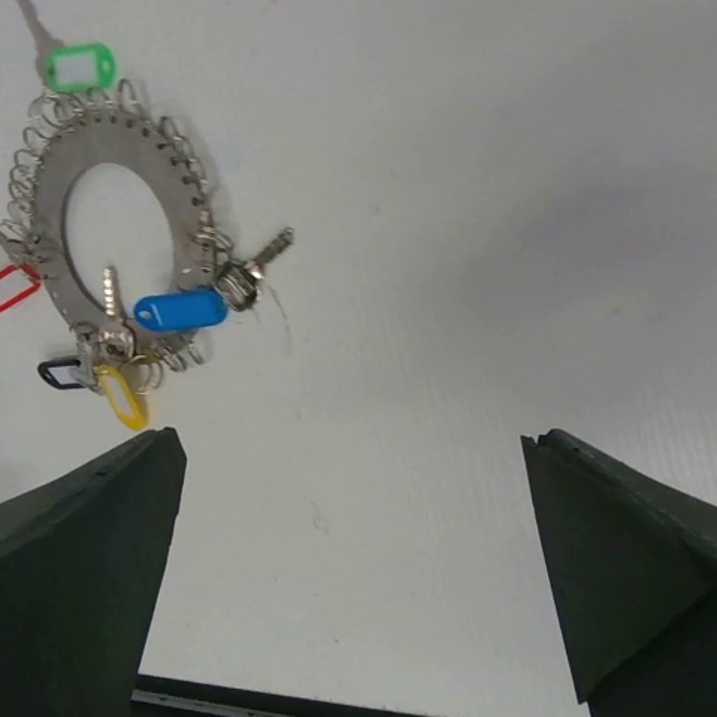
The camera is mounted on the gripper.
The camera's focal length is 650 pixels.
Prompt: Would light from a torch held at the blue tag @ column 191, row 309 have to travel left or right across the picture to reach the red-tagged key @ column 11, row 284? Return JSON.
Response: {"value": "left"}

Prompt: After rotating the image a quarter turn to the right, would the red-tagged key @ column 11, row 284 sit above or below the blue tag @ column 191, row 309? Return JSON.
Response: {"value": "above"}

Prompt: Was the camera aimed too far left to have the green tag @ column 78, row 66 centred? Return JSON.
Response: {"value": "no"}

